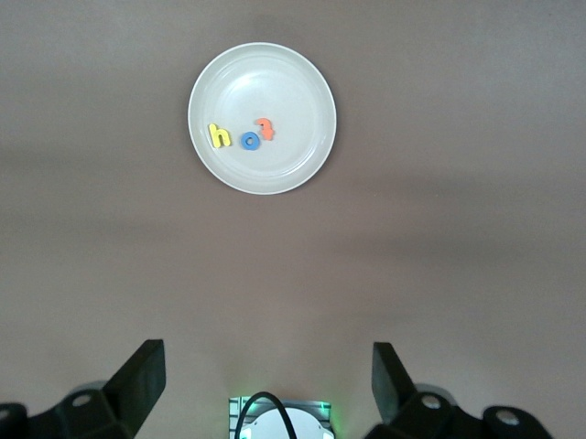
[request] What's the depth to the surface at 401,120 in centimetres? A rough figure will do.
[reply] 50 centimetres
[request] In terms of distance to the camera, which is greater: the surface at 408,231 or the surface at 276,88?
[reply] the surface at 408,231
[request] Which is the far one, the surface at 383,37 or the surface at 237,283?
[reply] the surface at 237,283
[request] Distance of the surface at 135,211 from the lens in centimetres? A rough figure will do.
[reply] 55 centimetres
[request] How far is the surface at 408,231 located from the surface at 237,283 in centimetres? A rough figure will do.
[reply] 29 centimetres
[request] how far away is the surface at 9,298 from the camera in this shot
I need it in centimetres. A rough figure will do.
[reply] 61 centimetres
